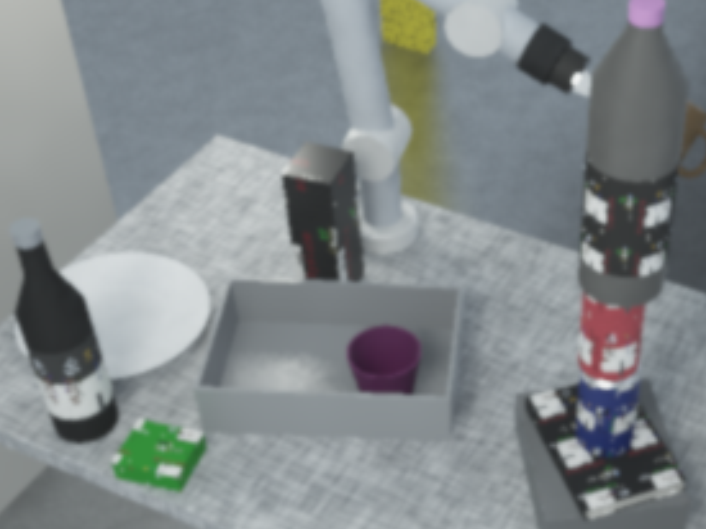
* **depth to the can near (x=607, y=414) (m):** 1.36
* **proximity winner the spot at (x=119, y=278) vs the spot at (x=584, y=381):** spot at (x=584, y=381)
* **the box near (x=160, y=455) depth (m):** 1.54
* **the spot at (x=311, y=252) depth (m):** 1.71
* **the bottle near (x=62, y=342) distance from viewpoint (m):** 1.50
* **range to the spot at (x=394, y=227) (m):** 1.82
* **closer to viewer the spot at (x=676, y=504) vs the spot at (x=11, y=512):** spot at (x=676, y=504)
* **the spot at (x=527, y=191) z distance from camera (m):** 2.92
